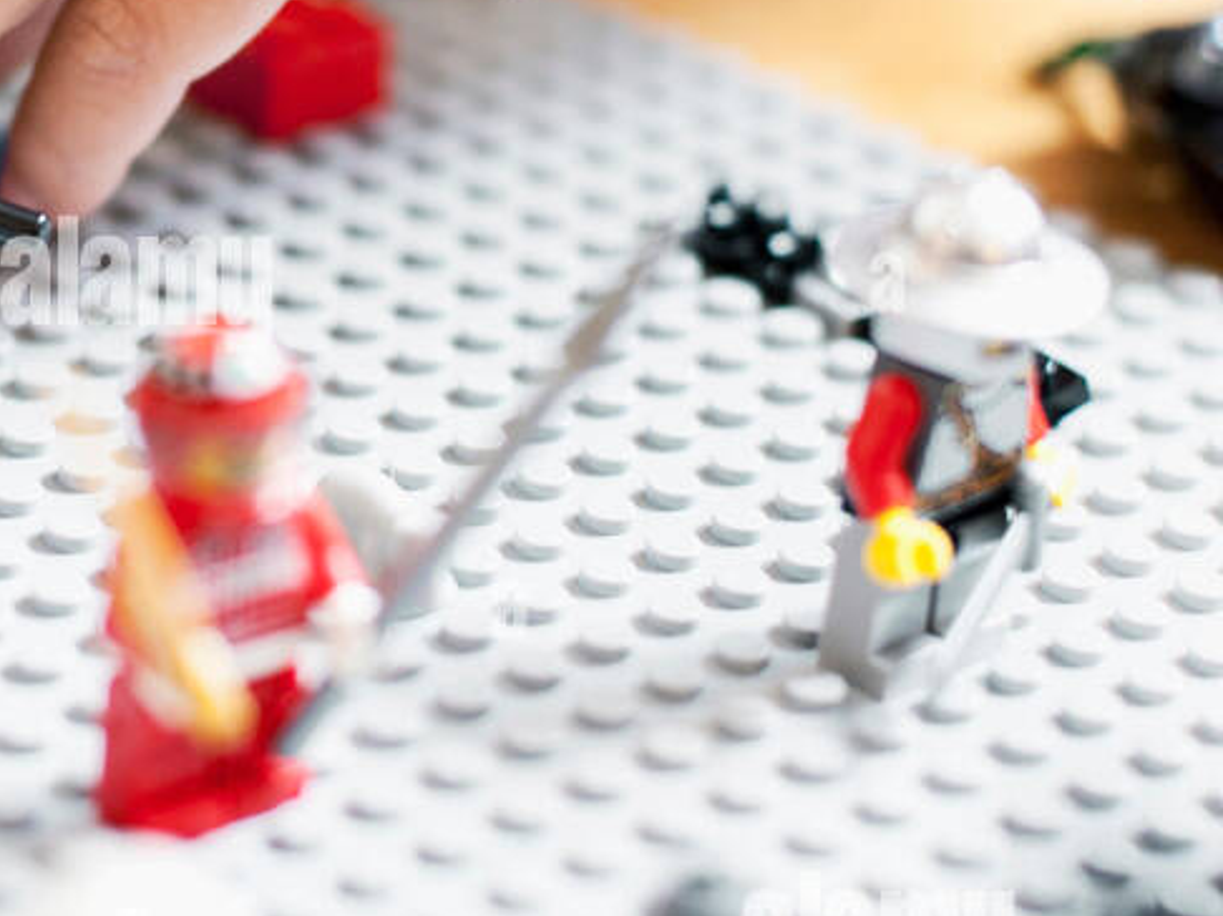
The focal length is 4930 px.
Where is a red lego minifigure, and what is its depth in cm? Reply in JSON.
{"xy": [222, 590], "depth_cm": 37.2}
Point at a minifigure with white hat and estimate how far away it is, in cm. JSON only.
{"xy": [954, 413], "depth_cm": 39.4}
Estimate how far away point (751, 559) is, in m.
0.428
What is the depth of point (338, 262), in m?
0.482
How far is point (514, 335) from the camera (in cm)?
46.6
